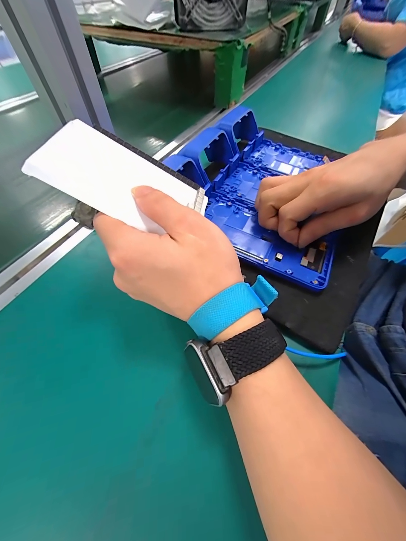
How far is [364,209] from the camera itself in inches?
7.42

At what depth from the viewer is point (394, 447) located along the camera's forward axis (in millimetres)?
216

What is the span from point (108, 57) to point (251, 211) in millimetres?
801

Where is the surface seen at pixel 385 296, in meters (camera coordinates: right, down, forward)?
(0.298, 0.043, 0.330)

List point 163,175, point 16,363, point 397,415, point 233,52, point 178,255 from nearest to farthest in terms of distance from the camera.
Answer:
point 178,255
point 163,175
point 397,415
point 233,52
point 16,363

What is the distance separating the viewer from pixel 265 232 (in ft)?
0.76

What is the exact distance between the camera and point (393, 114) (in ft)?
3.10

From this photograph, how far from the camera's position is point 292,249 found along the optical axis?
22.1cm

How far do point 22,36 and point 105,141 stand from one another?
0.09m

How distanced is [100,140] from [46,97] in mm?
82

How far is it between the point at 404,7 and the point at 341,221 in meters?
1.11

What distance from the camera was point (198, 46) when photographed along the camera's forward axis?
0.40 meters

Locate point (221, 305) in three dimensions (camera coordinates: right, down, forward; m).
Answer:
(0.012, 0.022, 0.126)

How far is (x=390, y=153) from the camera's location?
0.636 feet

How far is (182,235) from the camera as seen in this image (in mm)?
126

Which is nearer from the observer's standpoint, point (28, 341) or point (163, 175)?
point (163, 175)

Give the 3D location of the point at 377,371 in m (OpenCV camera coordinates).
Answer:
(0.226, 0.131, 0.262)

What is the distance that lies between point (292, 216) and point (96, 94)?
22.0cm

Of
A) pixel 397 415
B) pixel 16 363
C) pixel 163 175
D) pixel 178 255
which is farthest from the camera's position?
pixel 16 363

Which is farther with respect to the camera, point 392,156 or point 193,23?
point 193,23

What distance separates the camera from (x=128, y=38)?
17.82 inches

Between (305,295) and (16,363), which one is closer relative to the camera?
(305,295)

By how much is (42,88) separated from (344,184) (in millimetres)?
279
